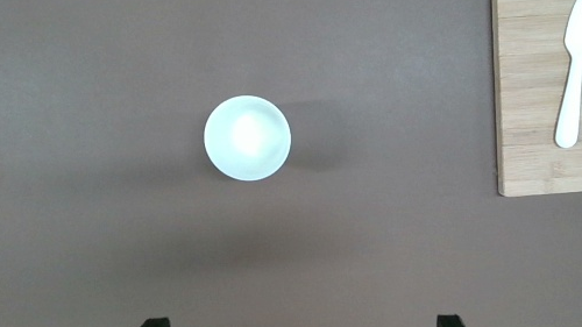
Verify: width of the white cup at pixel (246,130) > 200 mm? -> no
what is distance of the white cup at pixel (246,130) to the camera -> 0.437 m
